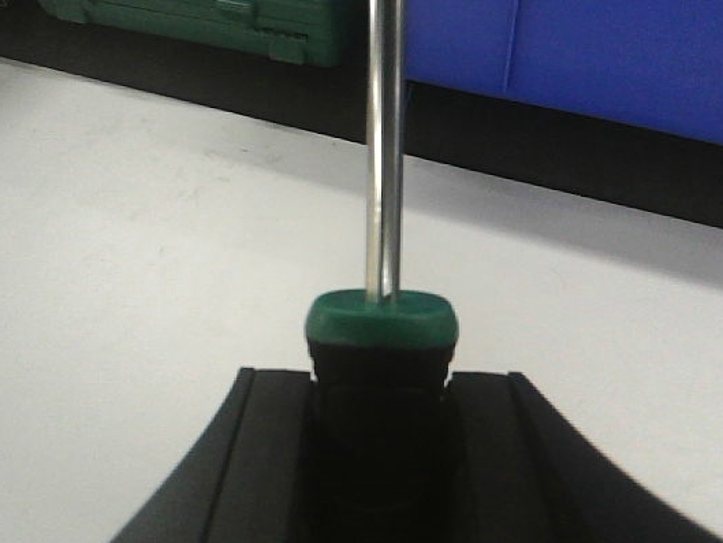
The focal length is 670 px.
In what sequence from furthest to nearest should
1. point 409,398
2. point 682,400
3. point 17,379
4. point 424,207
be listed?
point 424,207
point 17,379
point 682,400
point 409,398

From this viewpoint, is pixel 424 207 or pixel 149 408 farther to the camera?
pixel 424 207

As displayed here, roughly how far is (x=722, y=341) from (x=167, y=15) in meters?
0.577

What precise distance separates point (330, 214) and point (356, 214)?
0.023 meters

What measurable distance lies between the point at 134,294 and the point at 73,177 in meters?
0.161

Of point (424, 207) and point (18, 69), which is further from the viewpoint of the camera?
point (18, 69)

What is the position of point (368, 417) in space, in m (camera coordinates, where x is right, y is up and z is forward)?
(0.001, -0.022, 0.102)

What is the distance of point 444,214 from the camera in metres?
0.592

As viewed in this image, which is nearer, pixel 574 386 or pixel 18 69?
pixel 574 386

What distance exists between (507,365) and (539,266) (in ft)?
0.322

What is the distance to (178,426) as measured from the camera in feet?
1.607

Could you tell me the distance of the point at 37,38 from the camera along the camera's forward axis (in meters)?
0.740

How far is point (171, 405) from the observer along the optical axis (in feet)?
1.638

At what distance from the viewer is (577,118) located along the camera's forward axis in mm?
597

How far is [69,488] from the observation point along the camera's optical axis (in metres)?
0.468

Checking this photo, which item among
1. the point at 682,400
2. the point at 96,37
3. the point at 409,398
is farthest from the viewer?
the point at 96,37

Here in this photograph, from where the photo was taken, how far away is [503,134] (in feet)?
2.001

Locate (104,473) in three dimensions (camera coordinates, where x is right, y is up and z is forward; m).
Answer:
(-0.172, -0.136, 0.473)

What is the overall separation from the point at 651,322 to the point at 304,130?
1.188 ft

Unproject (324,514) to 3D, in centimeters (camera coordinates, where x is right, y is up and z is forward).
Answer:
(-0.5, -3.5, 10.0)

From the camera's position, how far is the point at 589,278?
544 mm

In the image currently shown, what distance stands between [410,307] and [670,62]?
498 millimetres

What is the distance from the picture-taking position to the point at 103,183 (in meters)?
0.635
